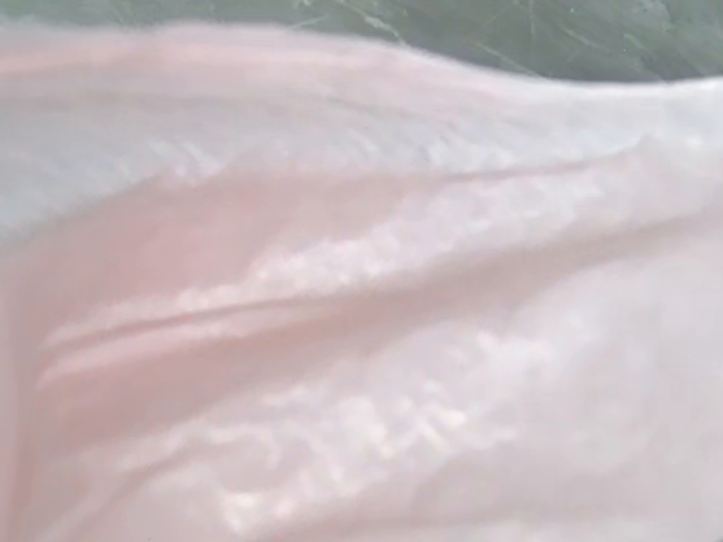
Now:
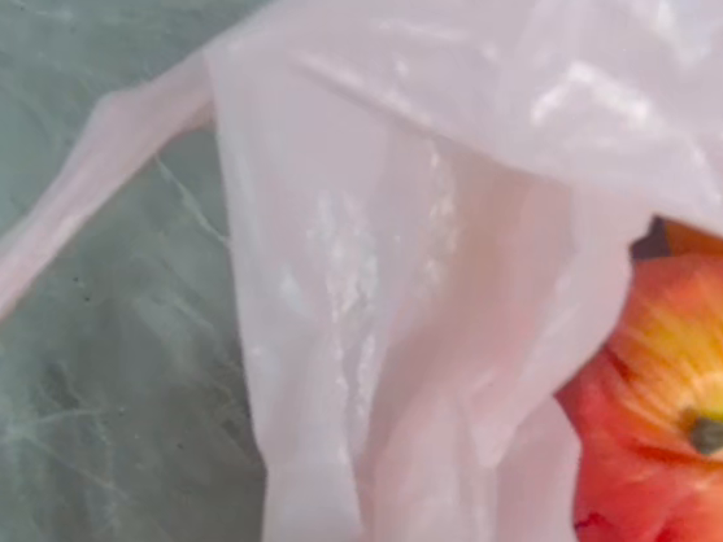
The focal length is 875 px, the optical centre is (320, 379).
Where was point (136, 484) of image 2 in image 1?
out of view
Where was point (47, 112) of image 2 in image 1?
out of view
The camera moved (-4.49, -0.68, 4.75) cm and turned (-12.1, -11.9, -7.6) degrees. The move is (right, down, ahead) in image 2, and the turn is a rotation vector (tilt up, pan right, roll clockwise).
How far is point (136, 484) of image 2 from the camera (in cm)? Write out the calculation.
In image 1: out of view, so can't triangulate
Depth by eye ≈ 18.0 cm
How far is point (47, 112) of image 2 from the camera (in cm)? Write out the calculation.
In image 1: out of view, so can't triangulate
Depth by eye ≈ 19.6 cm
